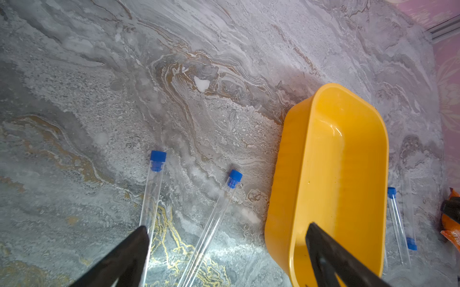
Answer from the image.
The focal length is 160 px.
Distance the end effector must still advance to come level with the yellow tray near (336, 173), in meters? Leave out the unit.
0.168
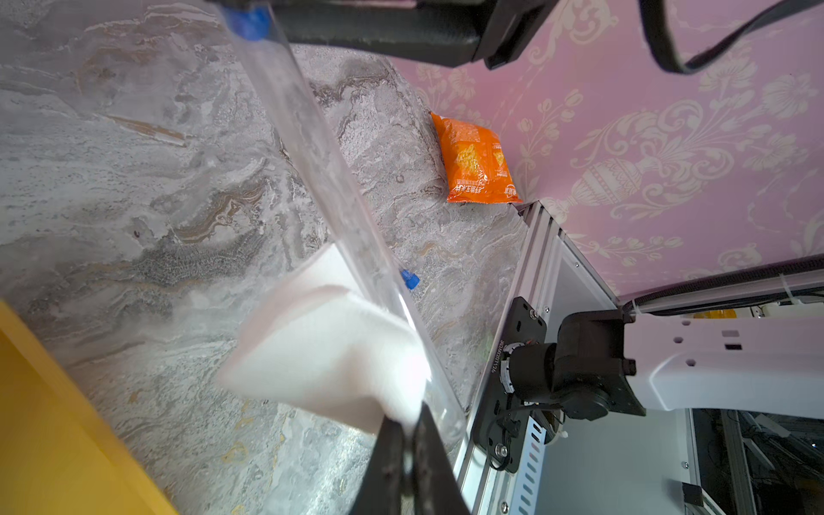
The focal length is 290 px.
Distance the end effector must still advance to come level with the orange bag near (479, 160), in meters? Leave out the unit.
0.351
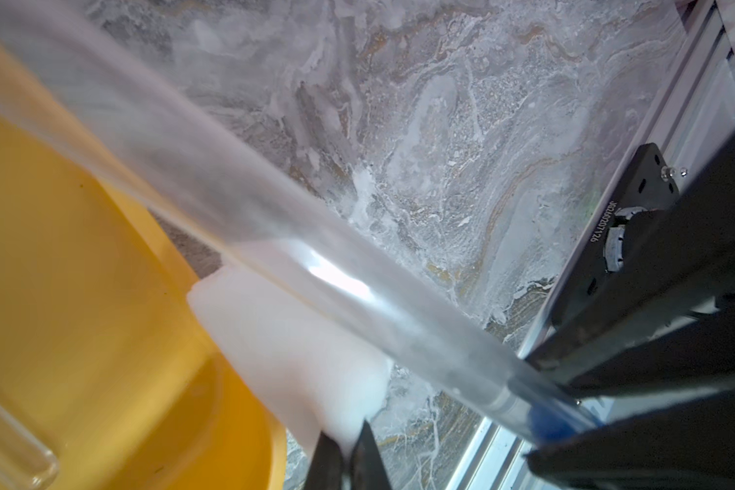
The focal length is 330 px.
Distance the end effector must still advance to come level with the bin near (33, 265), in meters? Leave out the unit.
0.054
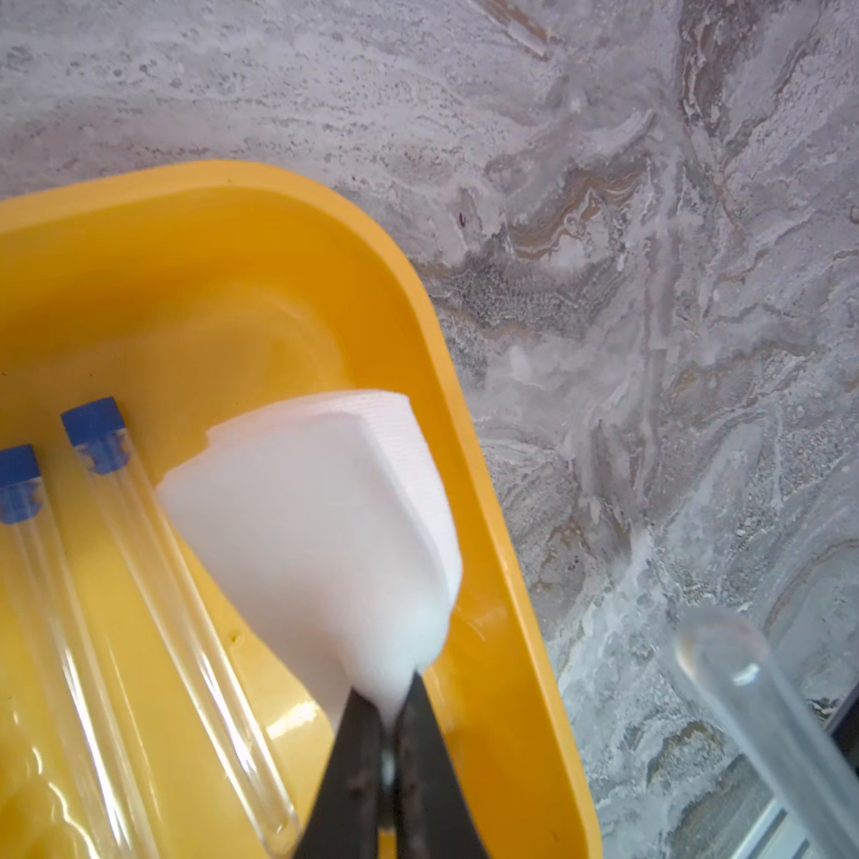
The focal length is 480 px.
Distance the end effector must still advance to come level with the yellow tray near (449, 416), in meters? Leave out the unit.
0.053
